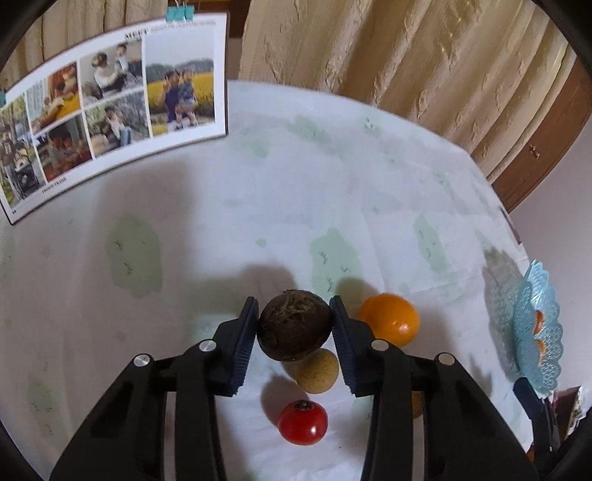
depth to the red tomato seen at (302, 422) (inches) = 3.6
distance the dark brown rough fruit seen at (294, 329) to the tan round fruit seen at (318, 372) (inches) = 1.3
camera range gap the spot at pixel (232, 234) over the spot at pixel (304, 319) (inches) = 2.3
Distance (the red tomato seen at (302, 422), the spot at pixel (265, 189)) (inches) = 6.9
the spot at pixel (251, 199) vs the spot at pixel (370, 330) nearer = spot at pixel (370, 330)
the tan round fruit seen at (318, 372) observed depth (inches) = 4.3
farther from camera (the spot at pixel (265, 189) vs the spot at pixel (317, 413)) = spot at pixel (265, 189)
